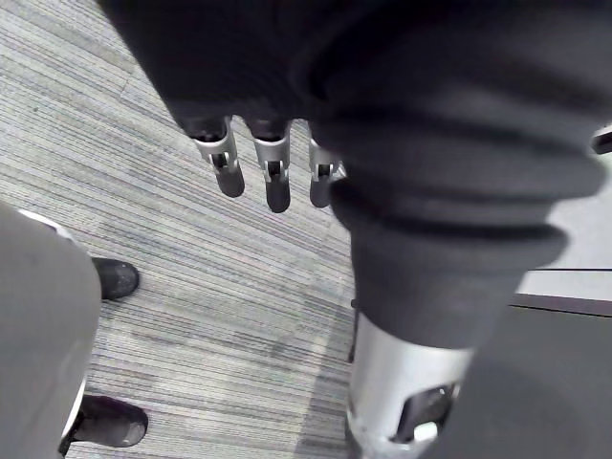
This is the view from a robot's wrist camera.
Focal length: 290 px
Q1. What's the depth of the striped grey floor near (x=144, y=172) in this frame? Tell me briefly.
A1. Estimated at 51.9 cm.

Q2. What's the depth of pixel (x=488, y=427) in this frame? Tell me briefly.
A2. I'd estimate 33.8 cm.

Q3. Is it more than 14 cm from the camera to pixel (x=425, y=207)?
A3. Nope

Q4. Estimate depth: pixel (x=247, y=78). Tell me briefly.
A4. It's roughly 7.1 cm from the lens.

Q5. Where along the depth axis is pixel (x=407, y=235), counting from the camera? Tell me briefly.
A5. Pixel (x=407, y=235) sits about 6.4 cm away.

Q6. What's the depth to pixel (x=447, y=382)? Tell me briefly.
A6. Close to 7.6 cm.

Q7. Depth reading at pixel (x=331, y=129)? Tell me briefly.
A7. It's about 7.3 cm away.

